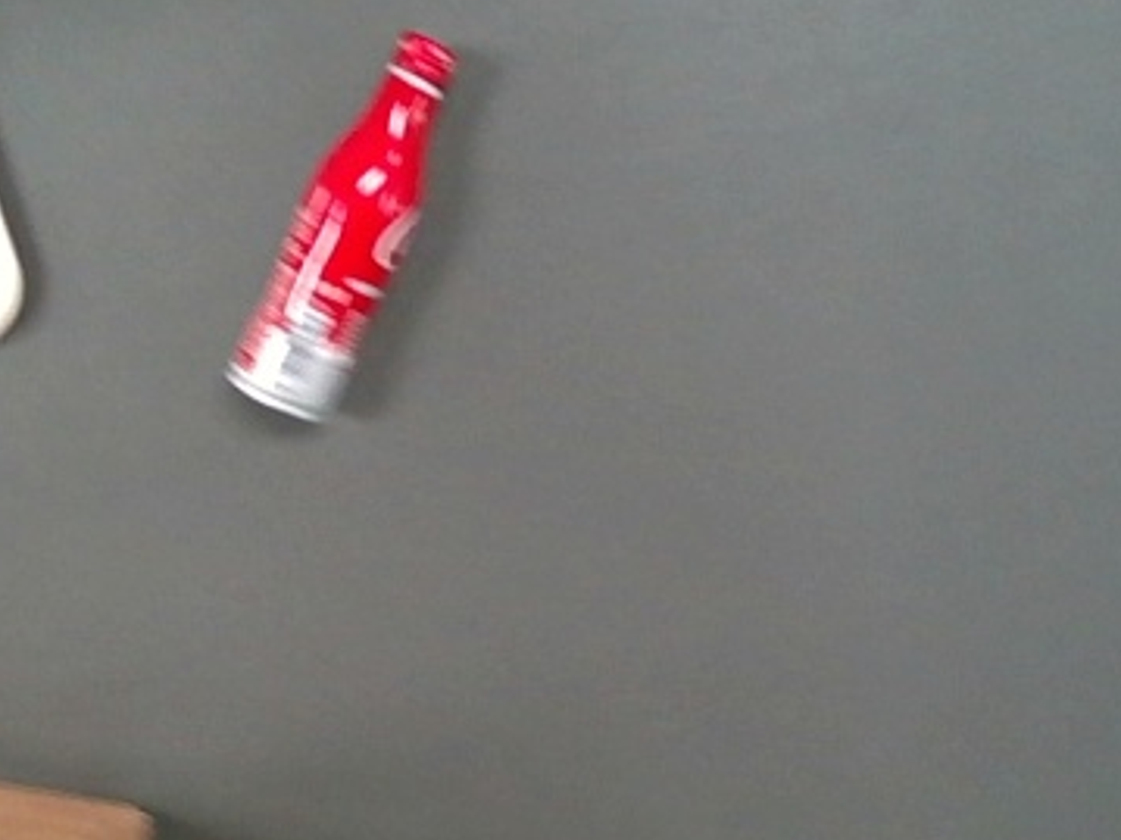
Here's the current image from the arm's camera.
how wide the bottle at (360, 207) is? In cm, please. 5.2
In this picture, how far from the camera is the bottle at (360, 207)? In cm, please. 56.9
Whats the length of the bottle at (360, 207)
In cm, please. 19.1
